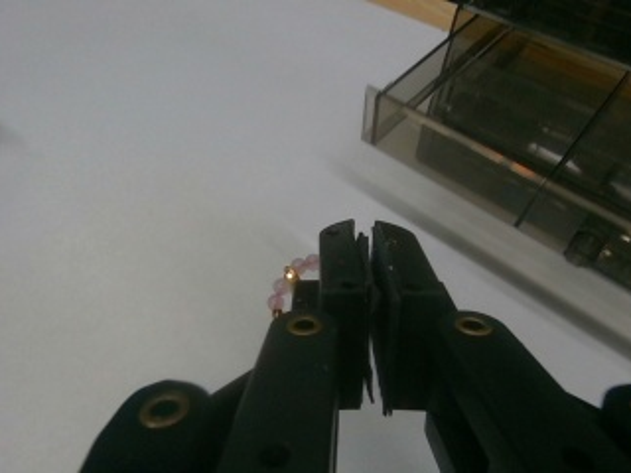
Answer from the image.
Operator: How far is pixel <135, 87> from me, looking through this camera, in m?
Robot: 0.337 m
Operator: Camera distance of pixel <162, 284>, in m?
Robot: 0.231 m
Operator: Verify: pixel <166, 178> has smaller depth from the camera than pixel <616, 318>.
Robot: Nope
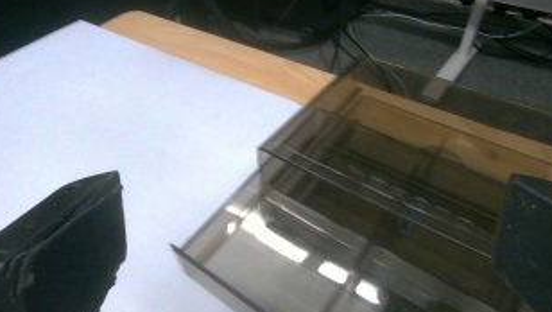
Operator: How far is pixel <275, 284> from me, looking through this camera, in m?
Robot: 0.281 m
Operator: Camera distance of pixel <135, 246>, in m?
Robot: 0.307 m
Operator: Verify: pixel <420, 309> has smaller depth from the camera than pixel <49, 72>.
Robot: Yep
